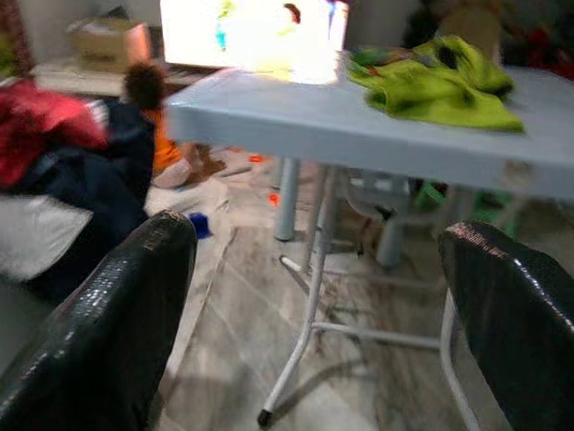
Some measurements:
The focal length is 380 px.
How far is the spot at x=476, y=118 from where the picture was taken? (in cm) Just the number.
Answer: 45
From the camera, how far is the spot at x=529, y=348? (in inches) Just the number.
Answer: 3
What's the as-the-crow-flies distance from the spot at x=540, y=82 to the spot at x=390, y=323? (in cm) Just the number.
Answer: 71
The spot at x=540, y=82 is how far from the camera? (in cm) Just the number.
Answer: 85
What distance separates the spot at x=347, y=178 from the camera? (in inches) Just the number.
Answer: 34
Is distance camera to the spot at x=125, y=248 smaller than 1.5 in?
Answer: no
